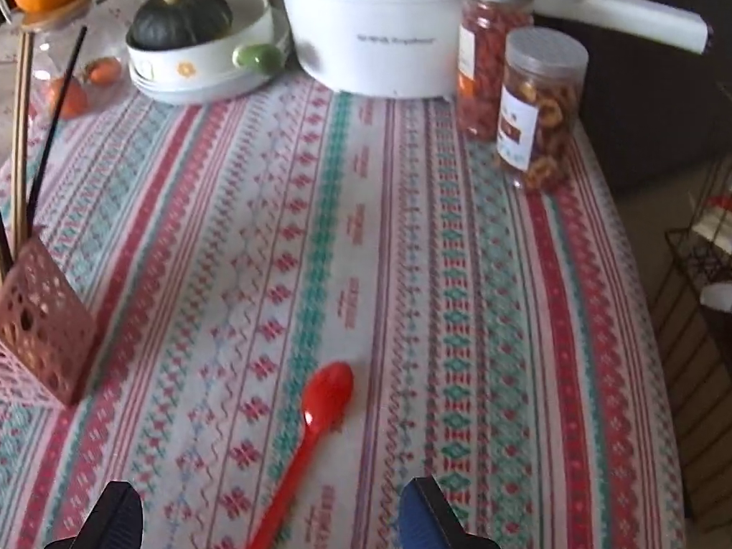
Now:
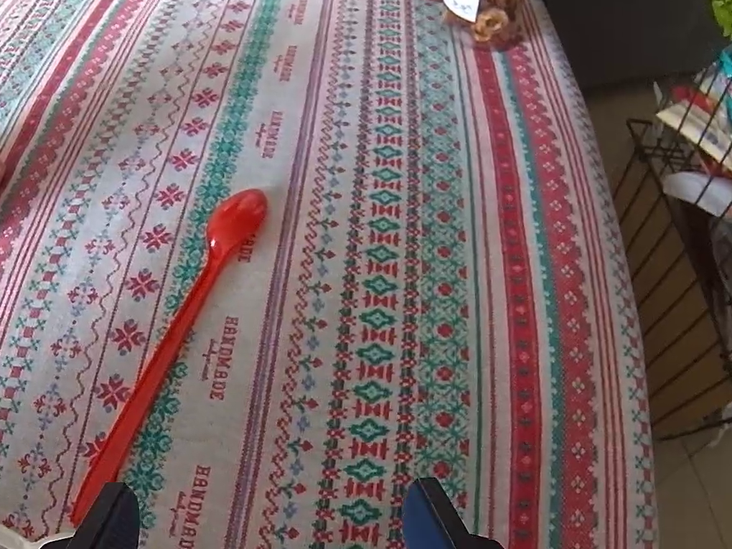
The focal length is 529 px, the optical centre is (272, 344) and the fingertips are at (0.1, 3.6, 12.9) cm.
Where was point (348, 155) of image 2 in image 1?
[421, 323]
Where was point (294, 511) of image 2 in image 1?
out of view
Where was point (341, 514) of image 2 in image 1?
out of view
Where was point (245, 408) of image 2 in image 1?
out of view
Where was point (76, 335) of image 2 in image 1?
[186, 500]
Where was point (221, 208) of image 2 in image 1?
[312, 382]
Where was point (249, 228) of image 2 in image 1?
[339, 401]
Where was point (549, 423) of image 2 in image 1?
out of view
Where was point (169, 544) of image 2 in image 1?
out of view
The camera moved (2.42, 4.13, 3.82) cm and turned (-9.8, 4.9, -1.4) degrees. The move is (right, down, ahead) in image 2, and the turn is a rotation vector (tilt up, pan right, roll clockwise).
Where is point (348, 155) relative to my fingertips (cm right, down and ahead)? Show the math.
Same point in image 1: (421, 323)
Lens distortion: too large to triangulate
Depth by eye: about 28.5 cm
Right of the camera: about 4.3 cm
Down from the camera: about -10.8 cm
Offset = (right, down, depth) - fingertips = (4.3, -10.8, 28.5) - (0.1, 3.6, 12.9) = (4.2, -14.4, 15.6) cm
Between the fingers? no
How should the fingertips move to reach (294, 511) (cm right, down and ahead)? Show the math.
Same point in image 1: out of view, so can't triangulate
Depth by eye: about 20.6 cm
Right of the camera: about 0.9 cm
Down from the camera: about 6.7 cm
Offset = (right, down, depth) - fingertips = (0.9, 6.7, 20.6) - (0.1, 3.6, 12.9) = (0.8, 3.1, 7.7) cm
Between the fingers? no
